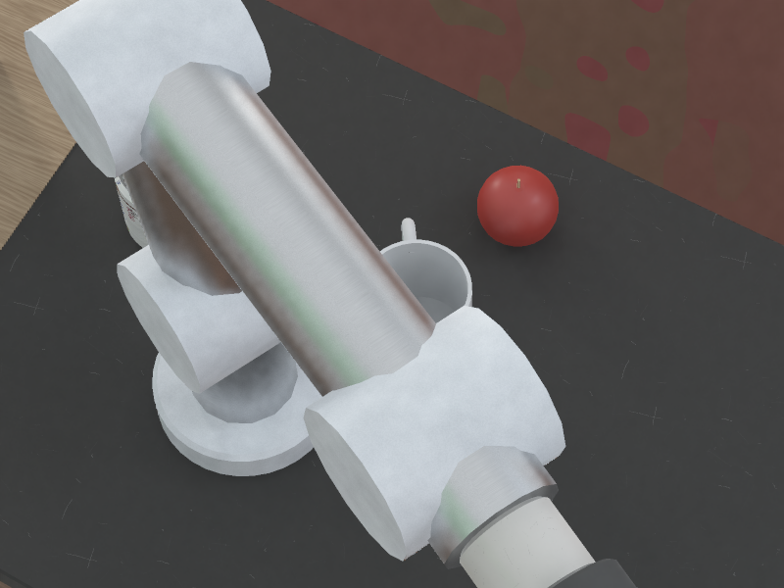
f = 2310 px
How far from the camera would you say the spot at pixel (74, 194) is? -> Looks like 6 feet.
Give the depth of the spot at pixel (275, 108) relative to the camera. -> Estimated at 6 feet.
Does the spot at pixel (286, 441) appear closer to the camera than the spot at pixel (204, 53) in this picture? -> No.
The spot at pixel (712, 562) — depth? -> It's roughly 6 feet from the lens.
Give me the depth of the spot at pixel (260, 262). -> Maybe 4 feet.
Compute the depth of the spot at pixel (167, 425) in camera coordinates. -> The spot at pixel (167, 425) sits about 6 feet away.
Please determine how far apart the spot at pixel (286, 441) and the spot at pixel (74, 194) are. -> About 1 foot apart.
